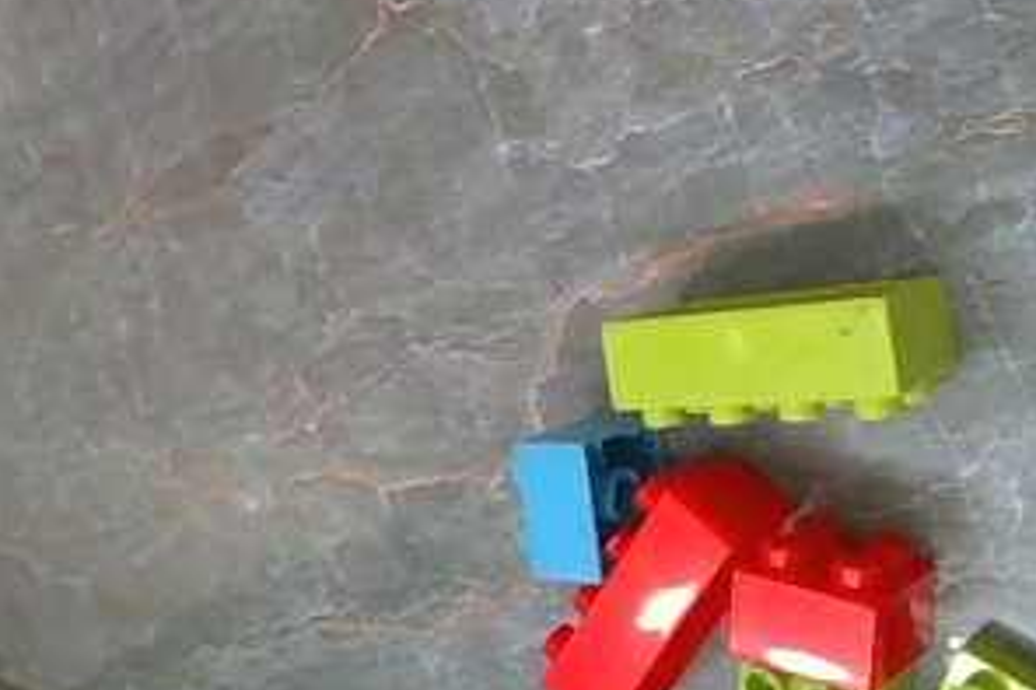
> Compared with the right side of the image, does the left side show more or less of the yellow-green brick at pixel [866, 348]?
Less
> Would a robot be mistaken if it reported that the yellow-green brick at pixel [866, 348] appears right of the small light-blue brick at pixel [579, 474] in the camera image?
No
